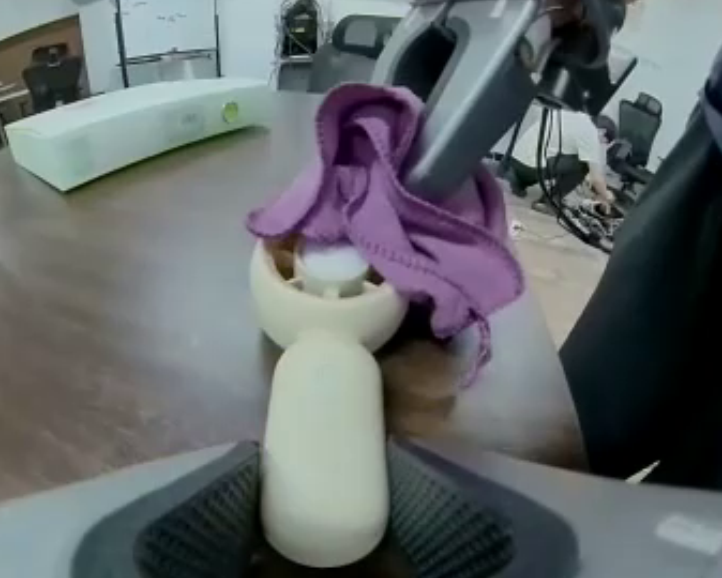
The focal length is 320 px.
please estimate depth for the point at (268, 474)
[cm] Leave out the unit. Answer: 8.8
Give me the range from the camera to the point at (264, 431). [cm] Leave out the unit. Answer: 11.6
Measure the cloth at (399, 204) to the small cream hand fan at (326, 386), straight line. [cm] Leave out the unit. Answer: 7.7
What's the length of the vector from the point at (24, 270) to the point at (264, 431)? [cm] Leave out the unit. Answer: 20.9
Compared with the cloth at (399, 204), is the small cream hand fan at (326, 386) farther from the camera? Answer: No.
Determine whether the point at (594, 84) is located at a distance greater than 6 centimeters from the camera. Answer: Yes.
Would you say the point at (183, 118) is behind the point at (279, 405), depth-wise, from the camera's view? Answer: Yes.
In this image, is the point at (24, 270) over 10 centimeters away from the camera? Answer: Yes.
